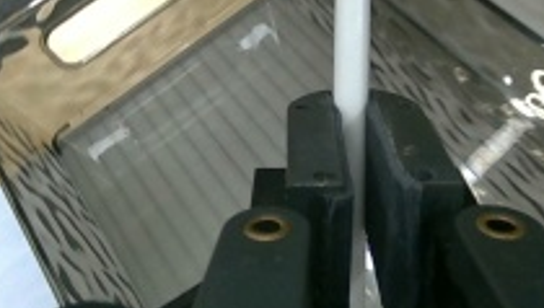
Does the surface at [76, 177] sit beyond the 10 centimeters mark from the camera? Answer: Yes.
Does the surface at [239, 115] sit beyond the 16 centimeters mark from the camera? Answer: Yes.
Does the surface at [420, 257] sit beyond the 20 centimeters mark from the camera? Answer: No.
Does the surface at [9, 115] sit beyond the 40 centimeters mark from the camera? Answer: No.
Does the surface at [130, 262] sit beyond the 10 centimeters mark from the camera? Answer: Yes.
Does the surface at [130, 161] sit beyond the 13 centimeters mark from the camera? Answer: Yes.
